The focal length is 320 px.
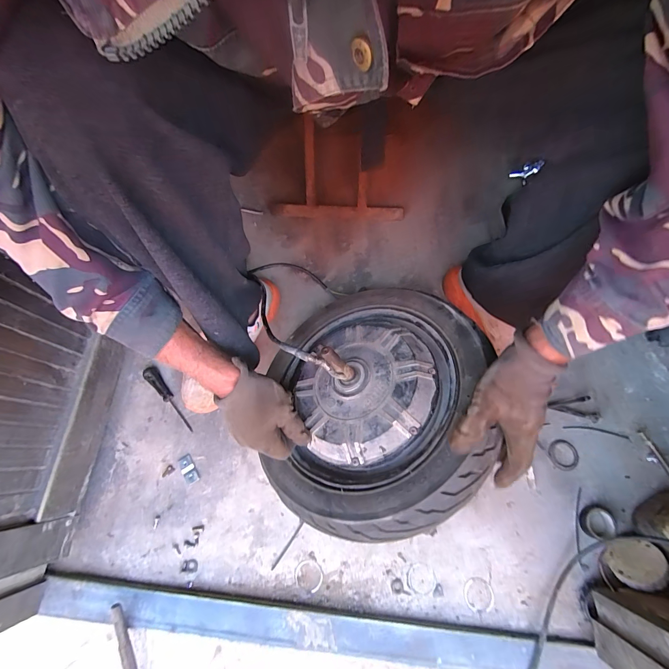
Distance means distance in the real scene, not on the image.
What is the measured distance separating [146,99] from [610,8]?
315mm

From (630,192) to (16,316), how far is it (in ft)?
2.253

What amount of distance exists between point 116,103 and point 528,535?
70.4 cm

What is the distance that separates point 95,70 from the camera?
7.11 inches

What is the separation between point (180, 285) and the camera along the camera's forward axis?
317 mm

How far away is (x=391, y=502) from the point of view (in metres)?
0.353

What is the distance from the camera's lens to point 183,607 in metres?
0.484

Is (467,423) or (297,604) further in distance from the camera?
(297,604)

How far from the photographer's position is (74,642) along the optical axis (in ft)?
1.615

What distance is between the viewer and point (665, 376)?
58.6 centimetres

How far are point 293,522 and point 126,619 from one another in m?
0.268

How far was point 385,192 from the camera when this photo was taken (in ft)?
2.432

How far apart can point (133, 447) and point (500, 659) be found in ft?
2.159

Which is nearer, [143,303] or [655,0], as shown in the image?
[655,0]

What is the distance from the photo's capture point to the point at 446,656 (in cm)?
45.1

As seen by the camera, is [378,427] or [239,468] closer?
[378,427]

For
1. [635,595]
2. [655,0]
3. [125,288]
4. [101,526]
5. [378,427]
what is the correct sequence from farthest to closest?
[101,526], [635,595], [378,427], [125,288], [655,0]

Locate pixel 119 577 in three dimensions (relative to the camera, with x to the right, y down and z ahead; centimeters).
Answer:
(-34.1, 38.5, 51.3)

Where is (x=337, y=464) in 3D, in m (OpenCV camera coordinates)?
(0.004, 0.165, 0.414)

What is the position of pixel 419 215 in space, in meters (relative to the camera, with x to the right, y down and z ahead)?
(0.192, -0.270, 0.733)

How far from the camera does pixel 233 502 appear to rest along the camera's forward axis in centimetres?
54.8

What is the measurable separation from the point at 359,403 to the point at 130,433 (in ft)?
1.486

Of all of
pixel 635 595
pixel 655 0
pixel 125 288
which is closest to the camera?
pixel 655 0
